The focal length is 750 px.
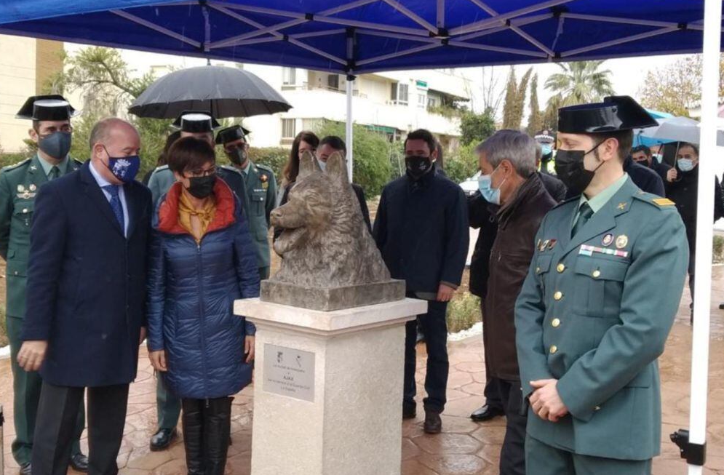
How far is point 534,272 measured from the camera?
2.82 metres

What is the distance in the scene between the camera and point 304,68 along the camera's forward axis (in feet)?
21.8

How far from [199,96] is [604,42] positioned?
10.2 feet

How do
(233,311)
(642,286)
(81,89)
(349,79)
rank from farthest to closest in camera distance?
(81,89) → (349,79) → (233,311) → (642,286)

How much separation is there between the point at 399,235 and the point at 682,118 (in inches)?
246

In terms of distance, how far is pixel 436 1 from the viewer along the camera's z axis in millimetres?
5346

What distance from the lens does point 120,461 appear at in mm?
4590

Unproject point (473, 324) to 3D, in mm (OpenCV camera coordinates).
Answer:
(1279, 1003, 8648)

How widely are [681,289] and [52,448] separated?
2.87m

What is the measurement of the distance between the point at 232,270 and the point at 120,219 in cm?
59

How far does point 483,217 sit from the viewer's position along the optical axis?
5.16 meters

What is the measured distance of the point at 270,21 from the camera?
5.83 metres

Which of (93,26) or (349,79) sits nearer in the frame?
(93,26)

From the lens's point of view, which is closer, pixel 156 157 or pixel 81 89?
pixel 156 157

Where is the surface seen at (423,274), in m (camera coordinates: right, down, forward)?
(0.42, 0.25, 5.05)

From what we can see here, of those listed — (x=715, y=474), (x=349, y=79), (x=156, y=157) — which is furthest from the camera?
(x=156, y=157)

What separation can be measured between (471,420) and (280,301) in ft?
8.57

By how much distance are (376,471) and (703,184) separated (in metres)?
1.95

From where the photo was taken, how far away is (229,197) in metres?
3.80

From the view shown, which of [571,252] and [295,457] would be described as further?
[295,457]

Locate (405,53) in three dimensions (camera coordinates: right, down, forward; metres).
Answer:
(0.36, -1.52, 6.22)

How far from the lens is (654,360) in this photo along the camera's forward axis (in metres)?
2.45

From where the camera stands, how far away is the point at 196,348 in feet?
12.1
